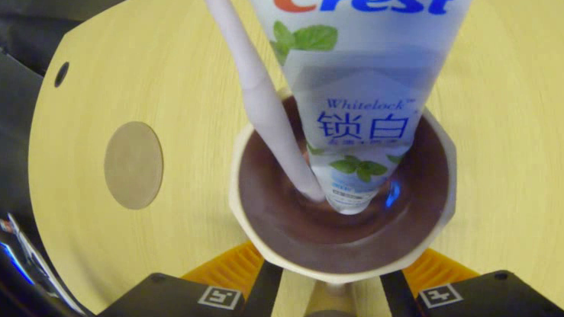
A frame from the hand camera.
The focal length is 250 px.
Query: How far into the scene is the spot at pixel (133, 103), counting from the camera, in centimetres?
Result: The spot at pixel (133, 103) sits about 21.4 cm away.
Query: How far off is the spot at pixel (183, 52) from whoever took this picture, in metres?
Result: The depth is 0.212 m.
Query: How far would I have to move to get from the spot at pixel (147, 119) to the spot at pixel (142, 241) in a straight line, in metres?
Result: 0.123 m or so.
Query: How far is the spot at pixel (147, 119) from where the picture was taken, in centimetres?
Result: 20.4 cm or so.
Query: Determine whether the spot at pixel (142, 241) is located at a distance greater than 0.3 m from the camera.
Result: No.
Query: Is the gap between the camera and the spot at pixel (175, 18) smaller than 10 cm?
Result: No.
